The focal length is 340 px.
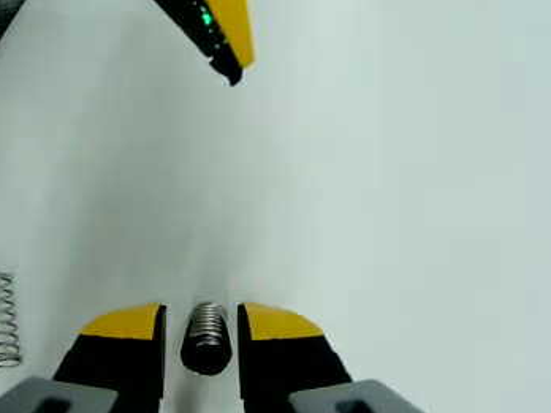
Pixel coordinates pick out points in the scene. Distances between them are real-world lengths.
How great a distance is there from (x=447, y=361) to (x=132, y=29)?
0.924 feet

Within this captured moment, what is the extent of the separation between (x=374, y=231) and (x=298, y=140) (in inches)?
2.51

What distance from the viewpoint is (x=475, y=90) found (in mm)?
204

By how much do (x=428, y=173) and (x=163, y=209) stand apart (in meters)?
0.150

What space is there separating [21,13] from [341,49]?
216 mm

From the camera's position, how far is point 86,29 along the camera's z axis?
155mm

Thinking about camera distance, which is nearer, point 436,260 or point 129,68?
point 129,68

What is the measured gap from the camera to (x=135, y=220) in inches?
5.94

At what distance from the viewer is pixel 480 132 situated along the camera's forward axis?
0.200m

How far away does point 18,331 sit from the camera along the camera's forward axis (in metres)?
0.130

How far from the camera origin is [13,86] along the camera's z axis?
0.142 meters

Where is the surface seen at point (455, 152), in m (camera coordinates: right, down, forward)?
(0.118, -0.029, 0.192)

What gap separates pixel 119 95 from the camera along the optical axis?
15.6 cm

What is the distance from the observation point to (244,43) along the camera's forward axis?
0.198 ft

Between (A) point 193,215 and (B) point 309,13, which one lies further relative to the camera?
(B) point 309,13

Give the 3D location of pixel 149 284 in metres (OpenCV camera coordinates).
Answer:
(-0.058, 0.039, 0.149)

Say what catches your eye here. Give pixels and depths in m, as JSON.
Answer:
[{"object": "spring", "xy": [205, 336], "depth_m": 0.103}]

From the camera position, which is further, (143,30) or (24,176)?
(143,30)
